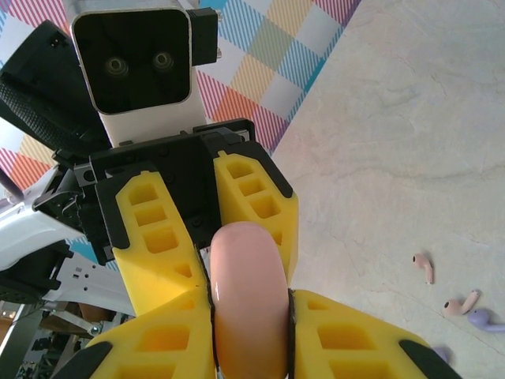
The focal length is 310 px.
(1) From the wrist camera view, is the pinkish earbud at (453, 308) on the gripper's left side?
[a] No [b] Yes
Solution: [a] No
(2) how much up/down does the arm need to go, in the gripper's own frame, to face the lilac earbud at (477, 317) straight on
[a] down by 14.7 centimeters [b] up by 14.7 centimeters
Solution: [a] down by 14.7 centimeters
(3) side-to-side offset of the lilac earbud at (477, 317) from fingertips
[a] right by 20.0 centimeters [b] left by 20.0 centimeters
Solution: [a] right by 20.0 centimeters
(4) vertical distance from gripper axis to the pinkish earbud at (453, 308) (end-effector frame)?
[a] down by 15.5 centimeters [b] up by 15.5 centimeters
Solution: [a] down by 15.5 centimeters
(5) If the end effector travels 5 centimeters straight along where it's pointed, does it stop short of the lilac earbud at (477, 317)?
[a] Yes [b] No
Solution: [a] Yes
